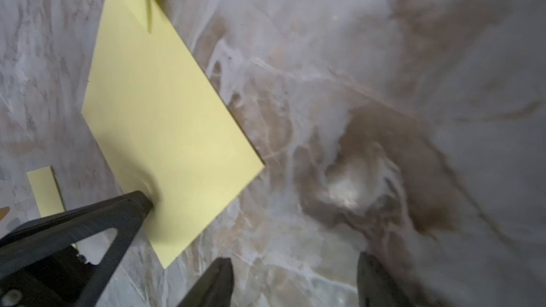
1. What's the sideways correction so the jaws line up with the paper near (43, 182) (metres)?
Left 0.344 metres.
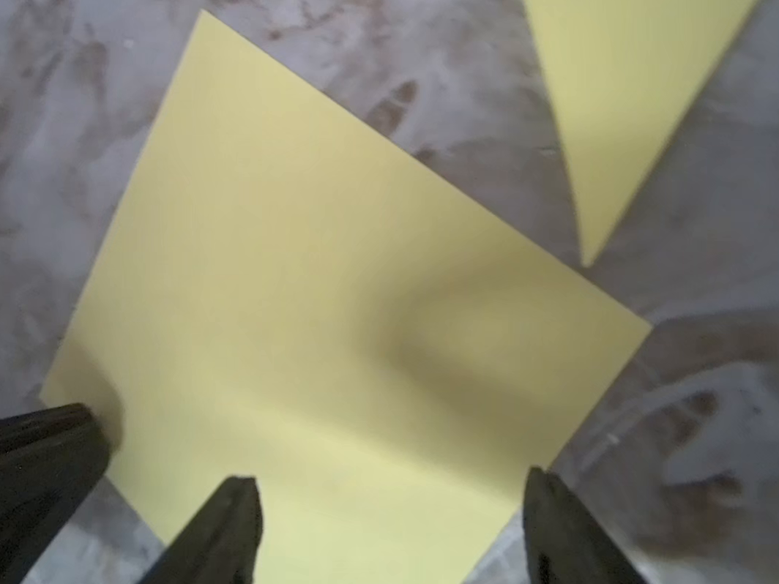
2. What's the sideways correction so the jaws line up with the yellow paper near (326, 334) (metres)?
Left 0.019 metres.
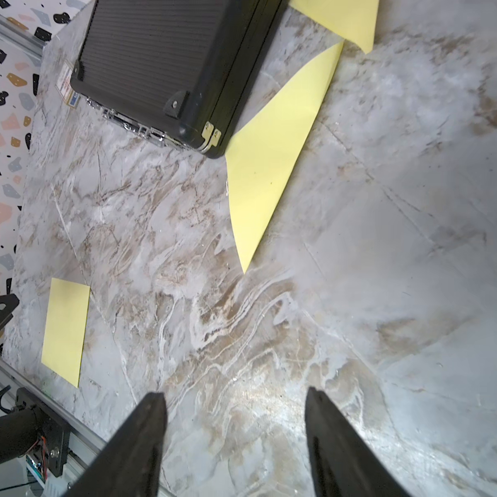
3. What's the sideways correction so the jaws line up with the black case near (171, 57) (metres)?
Left 0.067 metres.
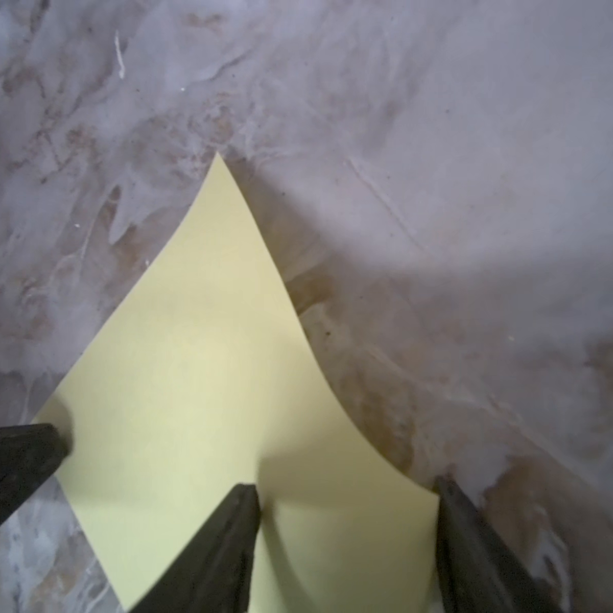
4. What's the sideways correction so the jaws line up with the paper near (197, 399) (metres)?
Left 0.053 metres.
